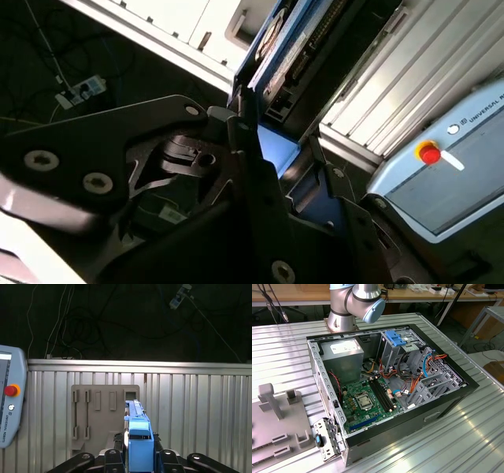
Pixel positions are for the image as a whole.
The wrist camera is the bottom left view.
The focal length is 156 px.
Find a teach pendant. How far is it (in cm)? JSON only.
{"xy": [15, 414], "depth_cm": 44.4}
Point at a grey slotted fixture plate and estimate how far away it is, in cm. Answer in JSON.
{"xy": [98, 414], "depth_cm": 47.3}
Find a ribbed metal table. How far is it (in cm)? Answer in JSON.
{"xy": [196, 414], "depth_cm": 48.2}
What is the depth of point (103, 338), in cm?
130.4
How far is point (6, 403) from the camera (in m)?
0.443
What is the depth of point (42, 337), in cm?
132.8
